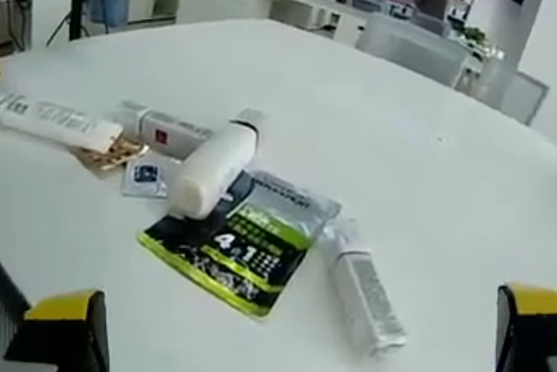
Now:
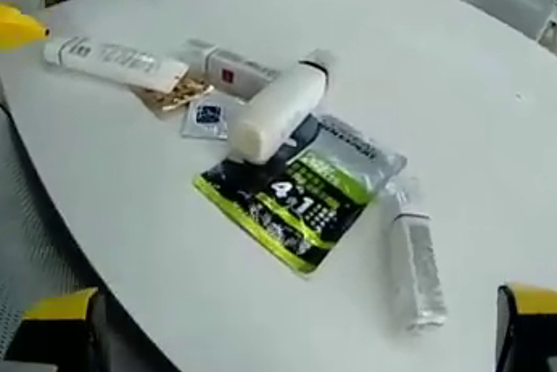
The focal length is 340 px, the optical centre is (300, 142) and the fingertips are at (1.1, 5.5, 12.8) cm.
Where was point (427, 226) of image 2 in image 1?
[370, 260]
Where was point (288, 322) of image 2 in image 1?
[250, 364]
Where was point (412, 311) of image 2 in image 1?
[371, 338]
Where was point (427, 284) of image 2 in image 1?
[380, 311]
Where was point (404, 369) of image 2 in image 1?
out of view
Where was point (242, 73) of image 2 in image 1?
[175, 133]
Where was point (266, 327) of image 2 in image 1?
[228, 371]
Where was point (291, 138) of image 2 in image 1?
[228, 193]
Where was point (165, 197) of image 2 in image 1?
[109, 253]
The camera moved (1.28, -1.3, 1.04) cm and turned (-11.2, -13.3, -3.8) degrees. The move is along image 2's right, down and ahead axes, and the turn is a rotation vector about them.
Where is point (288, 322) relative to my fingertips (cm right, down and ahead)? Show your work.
Same point in image 1: (250, 364)
Lens distortion: too large to triangulate
Depth: about 18.8 cm
Right of the camera: about -0.7 cm
Down from the camera: about 11.1 cm
From the fingertips = (right, down, depth) - fingertips = (-0.7, 11.1, 18.8) - (1.1, 5.5, 12.8) = (-1.8, 5.6, 6.0) cm
Would closing now pinch that exact spot? no
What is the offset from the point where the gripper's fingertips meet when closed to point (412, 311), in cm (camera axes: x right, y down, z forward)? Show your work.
Same point in image 1: (371, 338)
Lens distortion: too large to triangulate
Depth: about 17.9 cm
Right of the camera: about 6.8 cm
Down from the camera: about 10.2 cm
From the fingertips = (right, down, depth) - fingertips = (6.8, 10.2, 17.9) - (1.1, 5.5, 12.8) = (5.7, 4.7, 5.1) cm
Would closing now pinch that exact spot? no
